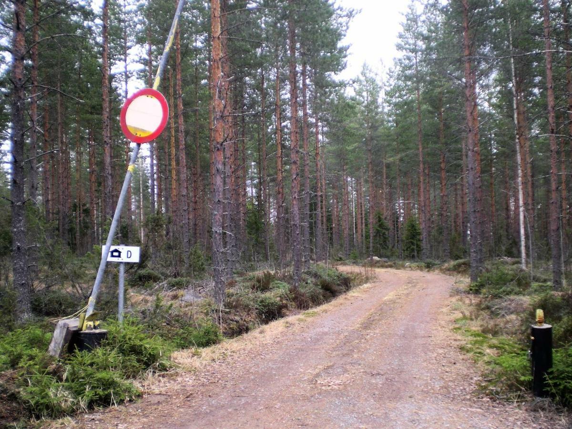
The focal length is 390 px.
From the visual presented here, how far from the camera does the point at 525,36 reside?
1584 cm

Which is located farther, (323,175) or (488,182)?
(488,182)

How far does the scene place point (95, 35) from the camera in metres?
18.8

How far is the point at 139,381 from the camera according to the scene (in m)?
5.14

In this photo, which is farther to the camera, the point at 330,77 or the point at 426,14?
the point at 426,14

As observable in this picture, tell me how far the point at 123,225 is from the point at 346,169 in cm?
2354

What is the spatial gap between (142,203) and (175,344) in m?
44.7

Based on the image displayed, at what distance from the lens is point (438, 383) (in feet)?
16.9

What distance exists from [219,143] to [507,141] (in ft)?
65.6

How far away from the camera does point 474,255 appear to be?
1603 cm

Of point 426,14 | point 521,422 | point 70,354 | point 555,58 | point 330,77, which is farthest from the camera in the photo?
point 426,14

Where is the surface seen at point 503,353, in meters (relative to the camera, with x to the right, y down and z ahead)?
(3.23, 2.07, 5.79)

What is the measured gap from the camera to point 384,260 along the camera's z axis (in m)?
34.7

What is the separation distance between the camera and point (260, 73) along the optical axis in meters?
22.7

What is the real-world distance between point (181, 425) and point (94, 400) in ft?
3.88

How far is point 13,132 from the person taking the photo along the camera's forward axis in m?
7.69

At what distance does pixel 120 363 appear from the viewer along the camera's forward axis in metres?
5.05

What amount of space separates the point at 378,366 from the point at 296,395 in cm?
170

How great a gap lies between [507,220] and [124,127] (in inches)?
1354

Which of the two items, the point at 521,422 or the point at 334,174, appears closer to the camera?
the point at 521,422

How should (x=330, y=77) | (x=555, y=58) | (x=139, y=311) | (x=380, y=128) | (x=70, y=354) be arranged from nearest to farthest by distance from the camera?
1. (x=70, y=354)
2. (x=139, y=311)
3. (x=555, y=58)
4. (x=330, y=77)
5. (x=380, y=128)

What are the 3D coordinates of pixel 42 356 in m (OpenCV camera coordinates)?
(-2.90, 1.69, 4.63)

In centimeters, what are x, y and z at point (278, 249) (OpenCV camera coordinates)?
(-43, 206, 2284)
